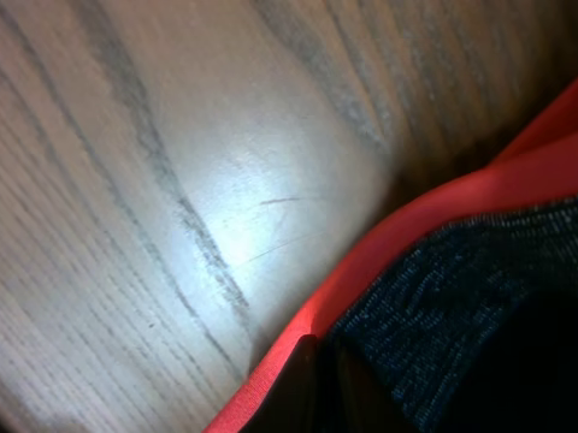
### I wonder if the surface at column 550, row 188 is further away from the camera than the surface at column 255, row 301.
no

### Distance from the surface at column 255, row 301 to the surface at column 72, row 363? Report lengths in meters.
approx. 0.082 m

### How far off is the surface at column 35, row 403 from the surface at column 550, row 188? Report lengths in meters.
approx. 0.202 m

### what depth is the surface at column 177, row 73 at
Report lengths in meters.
approx. 0.117 m

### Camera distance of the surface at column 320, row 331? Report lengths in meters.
approx. 0.095 m

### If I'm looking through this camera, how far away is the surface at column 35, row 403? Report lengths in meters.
approx. 0.171 m

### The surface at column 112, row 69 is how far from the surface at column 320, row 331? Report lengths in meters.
approx. 0.097 m

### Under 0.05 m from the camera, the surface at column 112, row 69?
no

